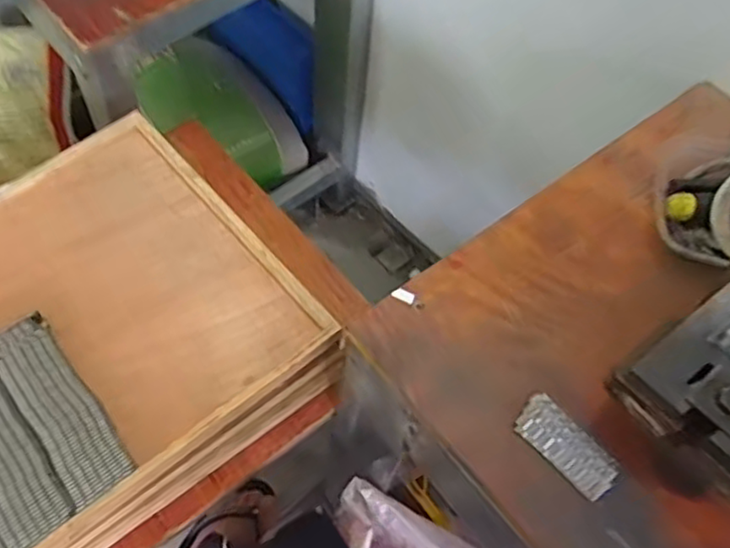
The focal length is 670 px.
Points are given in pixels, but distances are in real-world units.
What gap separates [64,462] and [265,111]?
37.91 inches

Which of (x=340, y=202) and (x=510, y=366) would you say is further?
(x=340, y=202)

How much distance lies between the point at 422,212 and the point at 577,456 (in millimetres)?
875

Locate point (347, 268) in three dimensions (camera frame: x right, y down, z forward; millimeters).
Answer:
(-46, -12, 1533)

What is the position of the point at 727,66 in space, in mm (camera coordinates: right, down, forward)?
(377, -221, 774)

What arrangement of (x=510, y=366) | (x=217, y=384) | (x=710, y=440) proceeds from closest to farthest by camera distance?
1. (x=710, y=440)
2. (x=510, y=366)
3. (x=217, y=384)

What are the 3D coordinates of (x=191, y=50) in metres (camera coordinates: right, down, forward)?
(-0.375, -0.483, 1.388)

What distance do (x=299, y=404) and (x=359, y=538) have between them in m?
0.18

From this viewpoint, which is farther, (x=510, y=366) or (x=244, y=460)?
(x=244, y=460)

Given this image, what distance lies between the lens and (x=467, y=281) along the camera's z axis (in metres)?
0.63

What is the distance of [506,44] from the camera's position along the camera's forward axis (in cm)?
98.0

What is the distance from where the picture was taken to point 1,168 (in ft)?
3.84

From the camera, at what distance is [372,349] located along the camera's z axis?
59.3 cm

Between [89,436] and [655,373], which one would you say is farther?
[89,436]

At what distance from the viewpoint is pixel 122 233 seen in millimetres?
755

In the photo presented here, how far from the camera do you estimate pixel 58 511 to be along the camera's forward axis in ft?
1.89

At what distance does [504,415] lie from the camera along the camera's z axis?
0.58 metres

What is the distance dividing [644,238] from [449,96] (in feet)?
1.76

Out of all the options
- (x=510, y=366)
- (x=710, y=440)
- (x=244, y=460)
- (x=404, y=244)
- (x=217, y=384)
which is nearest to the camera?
(x=710, y=440)

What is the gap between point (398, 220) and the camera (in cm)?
151.4

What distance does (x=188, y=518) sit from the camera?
0.74 m

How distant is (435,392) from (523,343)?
93mm

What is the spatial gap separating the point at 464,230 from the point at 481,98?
306mm
